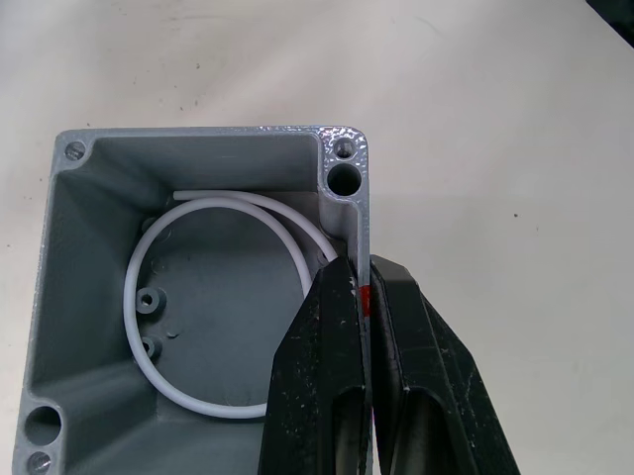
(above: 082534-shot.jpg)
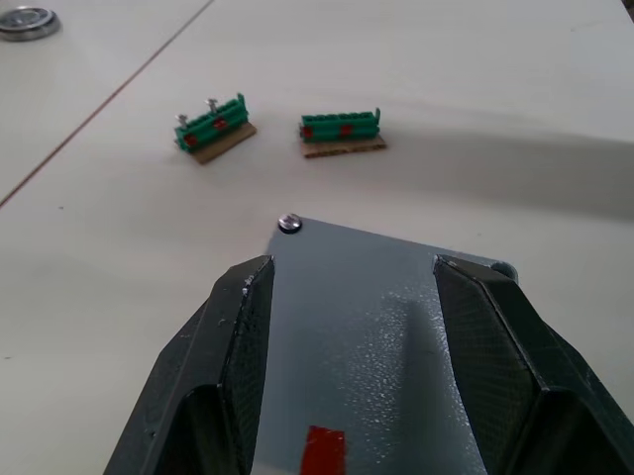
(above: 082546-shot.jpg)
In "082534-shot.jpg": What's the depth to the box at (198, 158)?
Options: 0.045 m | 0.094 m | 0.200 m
0.094 m
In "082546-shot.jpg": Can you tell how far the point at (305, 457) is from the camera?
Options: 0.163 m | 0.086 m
0.086 m
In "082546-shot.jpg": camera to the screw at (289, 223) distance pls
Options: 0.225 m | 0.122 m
0.122 m
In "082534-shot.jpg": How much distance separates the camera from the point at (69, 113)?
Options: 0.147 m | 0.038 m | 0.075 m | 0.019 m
0.147 m
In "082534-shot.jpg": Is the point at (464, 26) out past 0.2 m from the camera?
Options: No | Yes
No
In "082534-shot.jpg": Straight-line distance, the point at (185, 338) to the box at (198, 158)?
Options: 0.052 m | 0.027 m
0.052 m
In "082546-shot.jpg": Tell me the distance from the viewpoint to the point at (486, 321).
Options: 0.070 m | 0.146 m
0.070 m
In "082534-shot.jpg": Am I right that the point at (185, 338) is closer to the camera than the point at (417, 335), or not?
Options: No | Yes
No
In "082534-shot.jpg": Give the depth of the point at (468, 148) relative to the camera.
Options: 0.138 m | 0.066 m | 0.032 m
0.138 m
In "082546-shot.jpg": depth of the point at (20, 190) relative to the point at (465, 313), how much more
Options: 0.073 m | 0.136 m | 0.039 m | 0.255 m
0.136 m
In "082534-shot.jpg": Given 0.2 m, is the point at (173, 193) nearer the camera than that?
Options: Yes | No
Yes
